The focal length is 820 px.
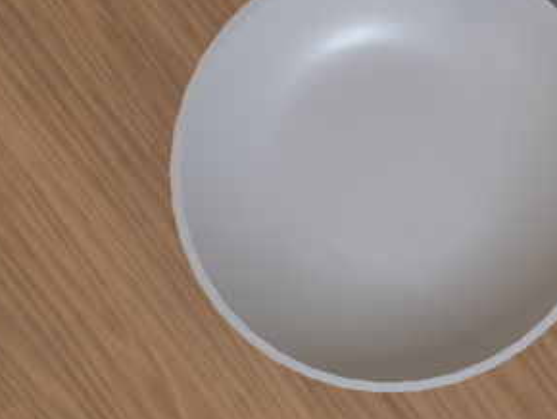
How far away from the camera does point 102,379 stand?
267 millimetres

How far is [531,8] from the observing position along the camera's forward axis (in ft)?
0.77

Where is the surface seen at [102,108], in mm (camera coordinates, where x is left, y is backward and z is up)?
(56, -258, 32)

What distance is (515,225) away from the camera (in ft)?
0.84

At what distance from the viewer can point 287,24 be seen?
0.793 feet

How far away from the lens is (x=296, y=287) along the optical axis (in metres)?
0.26

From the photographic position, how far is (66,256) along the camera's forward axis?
10.34 inches

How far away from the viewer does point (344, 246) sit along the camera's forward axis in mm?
260

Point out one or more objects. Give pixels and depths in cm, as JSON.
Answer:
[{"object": "bowl", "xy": [394, 168], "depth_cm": 25.7}]

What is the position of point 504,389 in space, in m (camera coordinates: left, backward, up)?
(-0.074, -0.269, -0.059)

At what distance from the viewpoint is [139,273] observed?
26.4 centimetres
